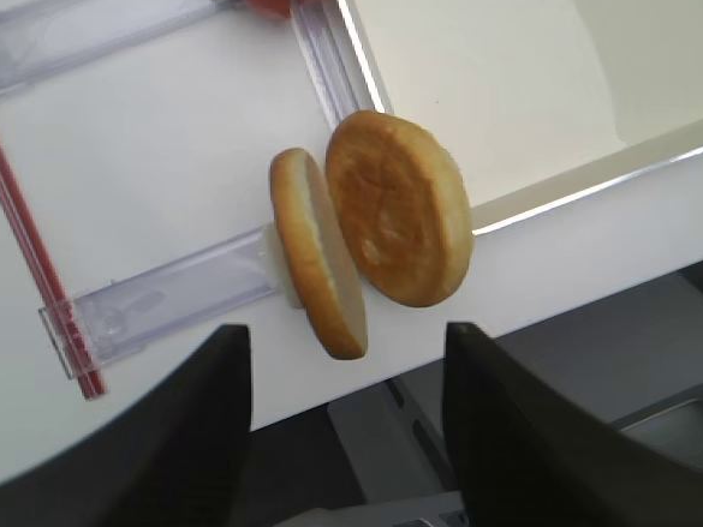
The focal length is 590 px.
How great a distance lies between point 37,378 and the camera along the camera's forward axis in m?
0.31

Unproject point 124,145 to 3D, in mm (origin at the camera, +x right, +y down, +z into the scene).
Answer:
(-114, -59, 292)

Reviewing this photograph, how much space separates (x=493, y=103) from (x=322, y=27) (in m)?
0.10

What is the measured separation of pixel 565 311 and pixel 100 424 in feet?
0.83

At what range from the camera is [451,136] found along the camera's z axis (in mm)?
300

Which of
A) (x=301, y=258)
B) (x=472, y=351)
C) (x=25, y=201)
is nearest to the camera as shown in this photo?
(x=472, y=351)

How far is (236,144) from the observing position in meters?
0.29

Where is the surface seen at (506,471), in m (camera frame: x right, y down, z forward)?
(0.021, 0.028, 0.083)

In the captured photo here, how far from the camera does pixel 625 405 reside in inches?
20.67

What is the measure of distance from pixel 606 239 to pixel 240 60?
0.21 meters

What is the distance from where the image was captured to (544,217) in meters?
0.31

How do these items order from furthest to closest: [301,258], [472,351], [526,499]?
[301,258]
[472,351]
[526,499]

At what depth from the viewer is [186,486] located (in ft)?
0.26

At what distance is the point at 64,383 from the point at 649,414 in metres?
0.45

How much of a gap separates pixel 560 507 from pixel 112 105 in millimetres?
285

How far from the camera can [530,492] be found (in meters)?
0.07

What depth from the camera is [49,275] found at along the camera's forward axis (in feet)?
0.98

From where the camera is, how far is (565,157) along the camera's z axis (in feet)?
1.00

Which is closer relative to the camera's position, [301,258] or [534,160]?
[301,258]

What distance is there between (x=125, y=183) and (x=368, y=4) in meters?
0.15

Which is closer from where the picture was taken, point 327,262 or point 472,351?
point 472,351

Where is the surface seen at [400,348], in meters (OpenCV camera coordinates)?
(0.026, 0.045, 0.317)

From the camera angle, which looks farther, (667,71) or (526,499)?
(667,71)
